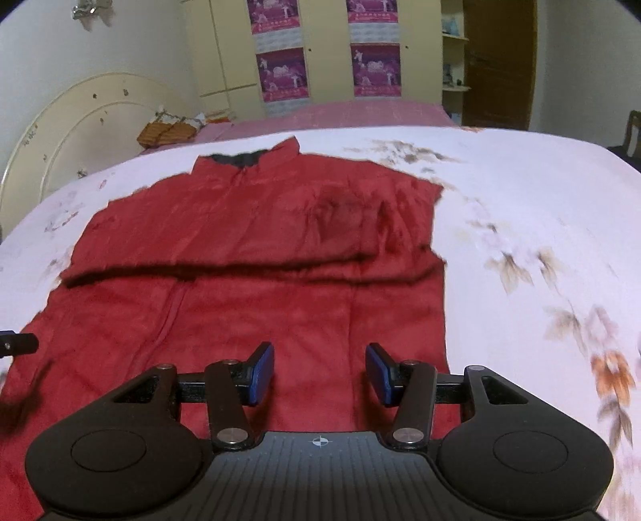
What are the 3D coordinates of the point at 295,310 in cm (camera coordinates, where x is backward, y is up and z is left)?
(-22.7, -2.5, 1.9)

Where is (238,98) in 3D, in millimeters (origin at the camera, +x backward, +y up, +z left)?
(-2128, 1508, 694)

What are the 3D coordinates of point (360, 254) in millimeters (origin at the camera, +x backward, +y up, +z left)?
(-255, 20, -34)

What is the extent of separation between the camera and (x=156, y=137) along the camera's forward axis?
4.943ft

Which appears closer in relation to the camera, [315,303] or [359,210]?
[315,303]

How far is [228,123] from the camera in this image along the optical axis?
6.057 feet

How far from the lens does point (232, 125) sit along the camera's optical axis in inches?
70.96

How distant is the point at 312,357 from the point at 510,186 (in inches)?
14.86

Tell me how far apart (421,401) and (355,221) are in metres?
0.221

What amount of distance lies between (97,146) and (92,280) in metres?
1.423

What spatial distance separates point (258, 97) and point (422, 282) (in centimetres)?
248.2

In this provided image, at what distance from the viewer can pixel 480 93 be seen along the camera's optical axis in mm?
2204

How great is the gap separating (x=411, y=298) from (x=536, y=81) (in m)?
3.414

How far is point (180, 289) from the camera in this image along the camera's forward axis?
0.260m

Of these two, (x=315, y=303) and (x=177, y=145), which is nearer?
(x=315, y=303)

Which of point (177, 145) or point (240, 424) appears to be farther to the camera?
point (177, 145)

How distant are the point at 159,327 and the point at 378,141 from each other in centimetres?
47.5

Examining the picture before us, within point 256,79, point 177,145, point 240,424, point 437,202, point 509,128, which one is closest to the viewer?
point 240,424

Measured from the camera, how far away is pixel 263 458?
0.053 metres

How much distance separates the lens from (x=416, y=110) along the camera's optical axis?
1.524m

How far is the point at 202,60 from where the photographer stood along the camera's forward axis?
186.5 centimetres

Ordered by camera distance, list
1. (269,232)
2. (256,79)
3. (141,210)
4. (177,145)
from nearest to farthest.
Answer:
(269,232) → (141,210) → (177,145) → (256,79)

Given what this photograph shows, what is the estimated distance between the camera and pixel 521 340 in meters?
0.191
